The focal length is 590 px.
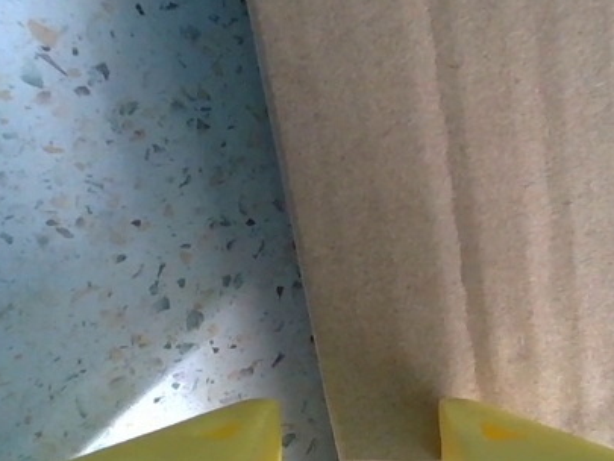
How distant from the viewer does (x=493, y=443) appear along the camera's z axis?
73 mm

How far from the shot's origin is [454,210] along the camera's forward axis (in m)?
0.098

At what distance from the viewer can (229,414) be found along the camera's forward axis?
8.4cm

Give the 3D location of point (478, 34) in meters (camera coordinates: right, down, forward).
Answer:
(0.028, -0.032, 0.092)

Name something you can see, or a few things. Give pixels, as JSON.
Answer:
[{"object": "table", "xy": [190, 404]}]

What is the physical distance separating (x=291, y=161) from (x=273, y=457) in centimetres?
4.4

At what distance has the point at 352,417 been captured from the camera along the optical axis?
10.5 cm

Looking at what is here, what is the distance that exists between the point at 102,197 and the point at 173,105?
0.020m

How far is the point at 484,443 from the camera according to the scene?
0.239ft

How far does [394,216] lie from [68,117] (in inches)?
2.10

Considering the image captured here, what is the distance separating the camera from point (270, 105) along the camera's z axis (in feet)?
0.293

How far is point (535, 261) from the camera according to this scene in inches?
4.09

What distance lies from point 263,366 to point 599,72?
83mm

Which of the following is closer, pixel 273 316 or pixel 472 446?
pixel 472 446

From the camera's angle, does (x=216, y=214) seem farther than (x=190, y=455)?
Yes

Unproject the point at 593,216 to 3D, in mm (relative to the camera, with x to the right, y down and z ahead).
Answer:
(52, -3, 104)

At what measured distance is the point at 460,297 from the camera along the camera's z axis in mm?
102

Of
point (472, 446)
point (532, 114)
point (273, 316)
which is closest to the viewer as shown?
point (472, 446)
